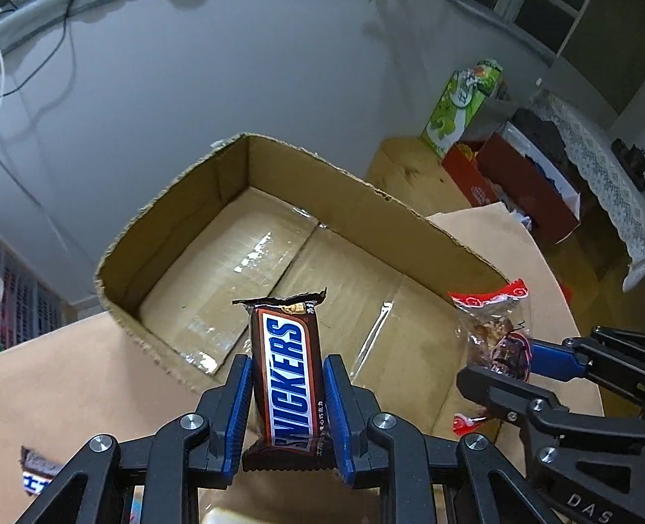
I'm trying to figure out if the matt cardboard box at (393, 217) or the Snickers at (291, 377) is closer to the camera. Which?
The nearer one is the Snickers.

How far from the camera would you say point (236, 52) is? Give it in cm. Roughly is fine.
Estimated at 41 centimetres.

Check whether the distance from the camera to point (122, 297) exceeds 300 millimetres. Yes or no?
No.

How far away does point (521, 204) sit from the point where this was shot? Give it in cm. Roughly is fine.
Depth: 66 centimetres.

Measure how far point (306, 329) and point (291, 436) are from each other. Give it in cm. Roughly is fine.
Around 4 centimetres.

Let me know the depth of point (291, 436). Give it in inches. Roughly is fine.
4 inches or so.

